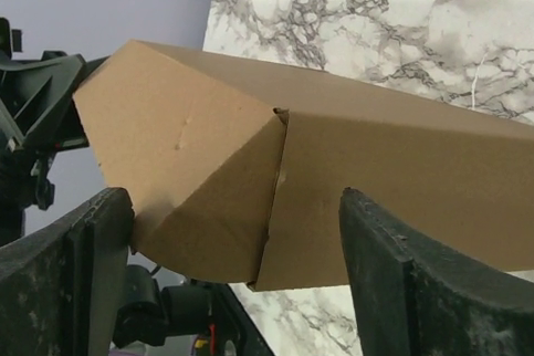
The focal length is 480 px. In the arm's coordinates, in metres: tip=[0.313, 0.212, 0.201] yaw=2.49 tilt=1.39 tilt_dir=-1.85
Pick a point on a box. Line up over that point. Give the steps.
Box: at (312, 166)
Spot straight below the gripper: (236, 196)
Error right in the image ~ 0.017 m
Error up in the image ~ 0.007 m
Image right, in the arm's axes = (cos(yaw), sin(yaw)) = (cos(2.49), sin(2.49)) = (-0.795, 0.606)
Image up, in the arm's axes = (-sin(yaw), cos(yaw)) = (-0.606, -0.795)
Move = error right * image right + error up * image up = 0.017 * (-0.795, 0.606) + 0.007 * (-0.606, -0.795) = (-0.018, 0.005) m
New position = tip + move = (0.313, 0.212) + (-0.018, 0.005) = (0.295, 0.217) m
Length of the move = sqrt((-0.018)**2 + 0.005**2) = 0.019 m
Lined up to begin with (within 0.02 m)? 0.019 < 0.02, so yes
